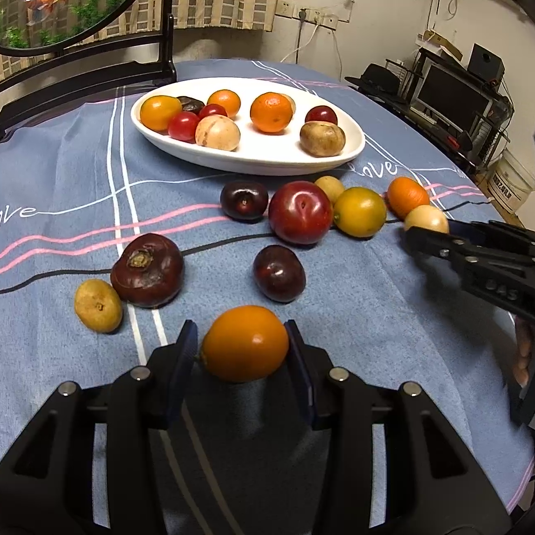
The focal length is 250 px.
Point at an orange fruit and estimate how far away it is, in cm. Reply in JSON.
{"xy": [246, 342], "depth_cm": 9.4}
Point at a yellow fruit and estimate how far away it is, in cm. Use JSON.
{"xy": [361, 210], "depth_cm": 15.8}
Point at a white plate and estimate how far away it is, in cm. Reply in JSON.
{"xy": [262, 160], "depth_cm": 16.4}
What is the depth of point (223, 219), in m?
0.17
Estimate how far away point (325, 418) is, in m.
0.06
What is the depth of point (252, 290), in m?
0.14
